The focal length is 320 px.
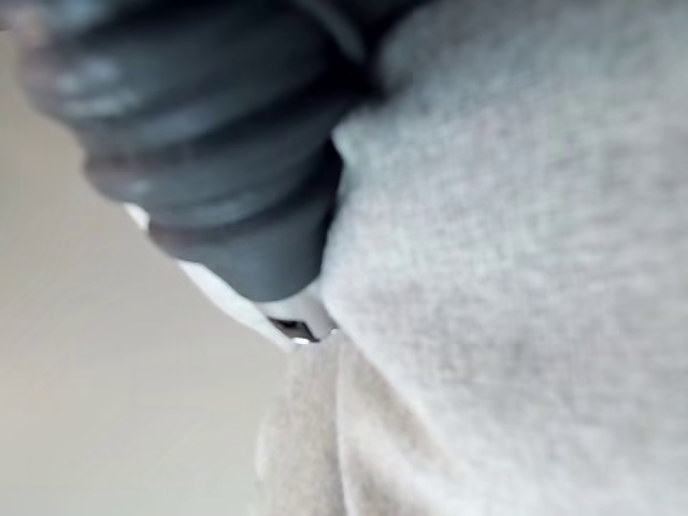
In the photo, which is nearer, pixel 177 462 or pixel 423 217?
pixel 423 217

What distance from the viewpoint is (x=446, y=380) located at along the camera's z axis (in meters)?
0.060

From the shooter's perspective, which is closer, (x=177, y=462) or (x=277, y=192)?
(x=277, y=192)

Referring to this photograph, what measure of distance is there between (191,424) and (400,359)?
1.998 feet

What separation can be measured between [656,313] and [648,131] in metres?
0.024

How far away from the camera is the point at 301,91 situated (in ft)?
0.179

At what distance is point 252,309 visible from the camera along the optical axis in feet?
0.342

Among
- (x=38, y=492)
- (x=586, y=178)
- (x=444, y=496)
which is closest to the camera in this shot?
(x=586, y=178)

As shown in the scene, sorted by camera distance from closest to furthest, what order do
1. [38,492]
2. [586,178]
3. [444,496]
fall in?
[586,178], [444,496], [38,492]

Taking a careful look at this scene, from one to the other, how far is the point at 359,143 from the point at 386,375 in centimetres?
4.9

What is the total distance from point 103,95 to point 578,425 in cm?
8.8

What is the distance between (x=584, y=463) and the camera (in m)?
0.050

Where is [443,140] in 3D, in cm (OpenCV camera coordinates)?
(1.8, -2.1, 5.3)

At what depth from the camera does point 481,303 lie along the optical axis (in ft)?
0.180

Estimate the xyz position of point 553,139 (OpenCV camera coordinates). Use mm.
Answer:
(31, -19, 46)

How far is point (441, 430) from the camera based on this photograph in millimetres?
64

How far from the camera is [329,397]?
9.2cm

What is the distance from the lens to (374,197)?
6.2 centimetres

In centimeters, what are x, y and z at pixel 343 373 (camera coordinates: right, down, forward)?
(0.2, 2.8, 8.9)

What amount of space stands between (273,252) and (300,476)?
67mm

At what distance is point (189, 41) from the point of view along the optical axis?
0.047 meters

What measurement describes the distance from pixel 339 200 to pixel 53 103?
5.0 cm
